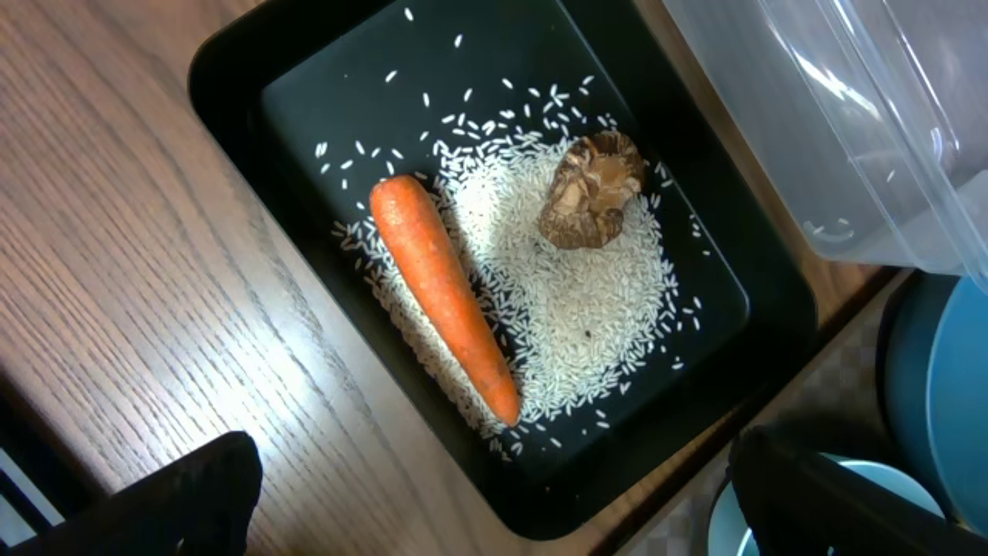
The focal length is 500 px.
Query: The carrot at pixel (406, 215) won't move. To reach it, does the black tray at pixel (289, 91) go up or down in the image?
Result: Down
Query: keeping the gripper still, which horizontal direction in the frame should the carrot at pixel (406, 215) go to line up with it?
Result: Right
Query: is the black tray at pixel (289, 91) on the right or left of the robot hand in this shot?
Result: Left
